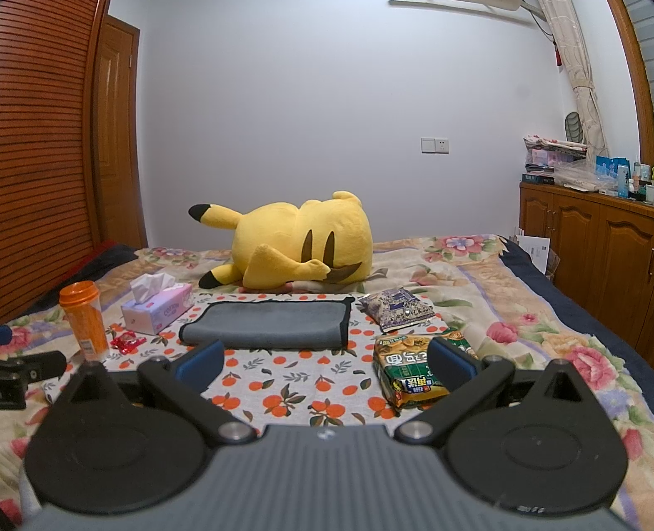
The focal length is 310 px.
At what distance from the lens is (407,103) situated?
1.641 meters

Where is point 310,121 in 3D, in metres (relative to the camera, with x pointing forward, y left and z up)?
(1.723, 0.097, 0.872)

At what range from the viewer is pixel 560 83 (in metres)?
1.410

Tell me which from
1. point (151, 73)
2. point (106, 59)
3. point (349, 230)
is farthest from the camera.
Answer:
point (151, 73)

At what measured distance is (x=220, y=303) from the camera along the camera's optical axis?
671 millimetres

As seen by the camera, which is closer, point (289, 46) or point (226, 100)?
point (289, 46)

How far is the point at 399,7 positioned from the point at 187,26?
1.475 metres

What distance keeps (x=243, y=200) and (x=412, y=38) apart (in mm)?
1534

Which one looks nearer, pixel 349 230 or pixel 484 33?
pixel 349 230

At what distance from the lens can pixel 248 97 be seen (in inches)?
66.76

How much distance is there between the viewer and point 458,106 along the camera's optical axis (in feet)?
5.277

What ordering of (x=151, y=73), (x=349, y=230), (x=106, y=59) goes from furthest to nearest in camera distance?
(x=151, y=73), (x=106, y=59), (x=349, y=230)

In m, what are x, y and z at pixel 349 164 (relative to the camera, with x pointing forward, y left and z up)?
(1.784, -0.134, 0.609)

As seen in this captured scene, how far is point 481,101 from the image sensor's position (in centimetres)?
157.6

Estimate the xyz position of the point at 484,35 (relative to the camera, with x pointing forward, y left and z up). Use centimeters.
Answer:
(142.5, -104.7, 153.7)

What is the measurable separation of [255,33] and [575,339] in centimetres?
221.4

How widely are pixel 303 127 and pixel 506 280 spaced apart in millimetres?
1456

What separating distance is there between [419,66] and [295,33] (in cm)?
81.2

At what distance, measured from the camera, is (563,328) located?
0.503 meters

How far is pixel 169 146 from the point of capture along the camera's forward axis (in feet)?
5.967

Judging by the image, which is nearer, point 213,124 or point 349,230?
point 349,230

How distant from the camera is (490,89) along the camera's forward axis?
1.543m

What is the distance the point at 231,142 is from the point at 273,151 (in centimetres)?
29.0
